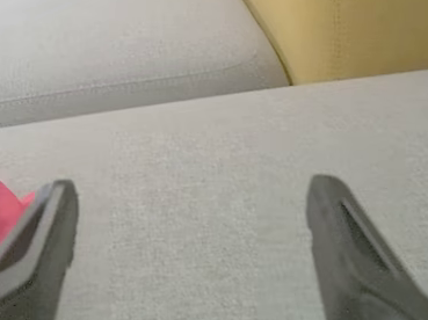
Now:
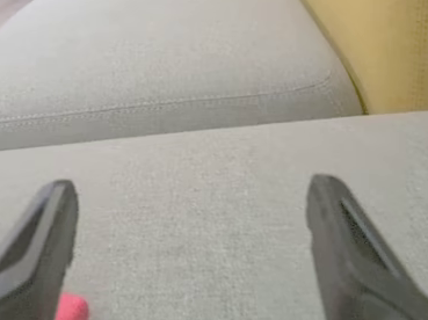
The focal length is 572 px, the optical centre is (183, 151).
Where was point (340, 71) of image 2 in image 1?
[267, 49]
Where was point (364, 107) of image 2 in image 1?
[290, 79]
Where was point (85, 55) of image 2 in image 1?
[21, 43]
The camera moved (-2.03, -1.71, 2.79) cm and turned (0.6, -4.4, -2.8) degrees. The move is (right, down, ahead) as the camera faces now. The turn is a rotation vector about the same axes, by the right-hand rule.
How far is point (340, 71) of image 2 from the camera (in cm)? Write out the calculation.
Same point in image 1: (267, 49)
Lens distortion: small
Corrected for the turn = (267, 49) rotated by (-0.6, 4.4, 2.8) degrees = (317, 59)
Parallax in x = 317 - 340 = -23 px
Pixels from centre = 317 - 183 = 134 px
Depth = (focal length * move right - pixels from centre * move ahead) / parallax = (572 * (-2.03) - 134 * 2.79) / (-23) = (-1161.16 - 373.86) / (-23) = -1535.02 / (-23) = 66.7 cm
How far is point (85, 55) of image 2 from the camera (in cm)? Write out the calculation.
Same point in image 1: (21, 43)
Lens distortion: small
Corrected for the turn = (21, 43) rotated by (-0.6, 4.4, 2.8) degrees = (73, 45)
Parallax in x = 73 - 85 = -12 px
Pixels from centre = 73 - 183 = -110 px
Depth = (focal length * move right - pixels from centre * move ahead) / parallax = (572 * (-2.03) - (-110) * 2.79) / (-12) = (-1161.16 - (-306.9)) / (-12) = -854.26 / (-12) = 71.2 cm
